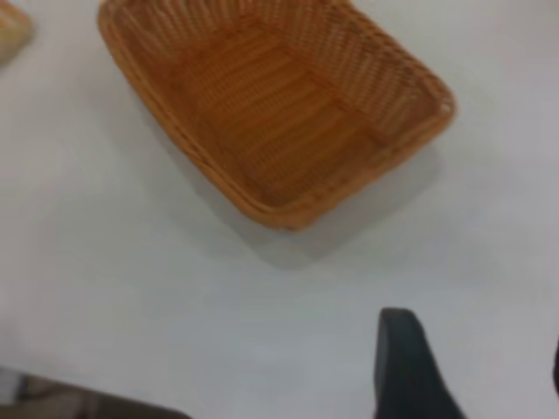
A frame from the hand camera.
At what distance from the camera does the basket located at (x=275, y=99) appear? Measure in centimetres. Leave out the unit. 53.0
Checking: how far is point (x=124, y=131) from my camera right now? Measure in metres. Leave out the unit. 0.544
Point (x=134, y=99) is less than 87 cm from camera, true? Yes.
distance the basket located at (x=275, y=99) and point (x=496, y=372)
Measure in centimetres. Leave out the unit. 31.3
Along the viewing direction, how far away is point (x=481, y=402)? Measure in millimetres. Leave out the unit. 403
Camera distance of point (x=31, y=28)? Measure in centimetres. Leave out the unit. 61.5
